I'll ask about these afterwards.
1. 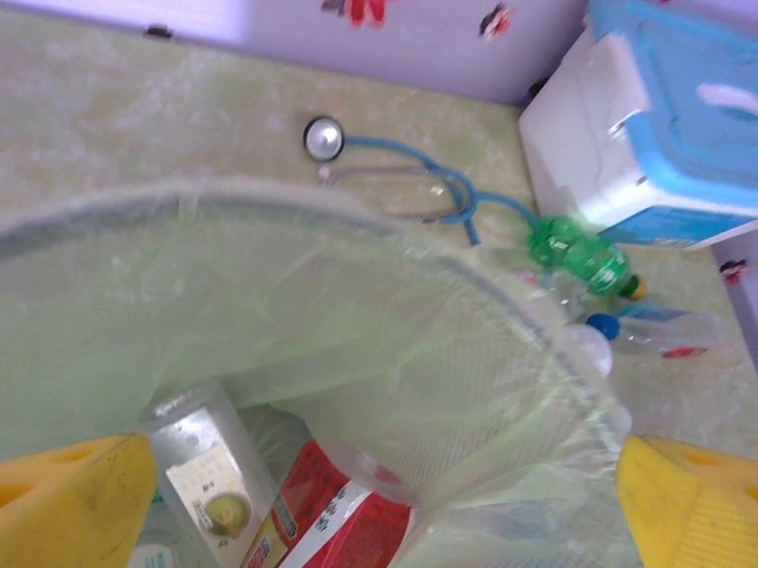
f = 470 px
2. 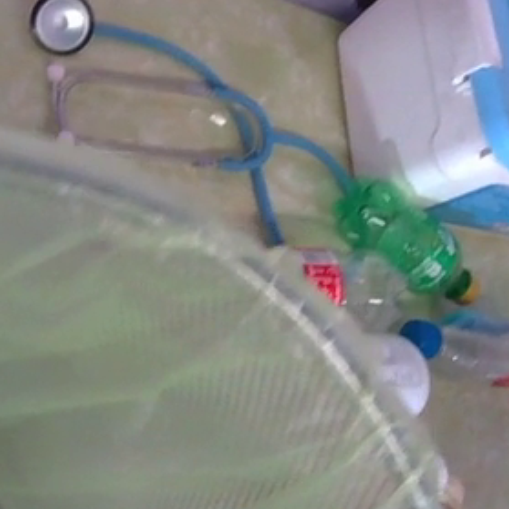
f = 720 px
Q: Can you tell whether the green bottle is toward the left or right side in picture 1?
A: right
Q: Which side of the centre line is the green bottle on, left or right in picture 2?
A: right
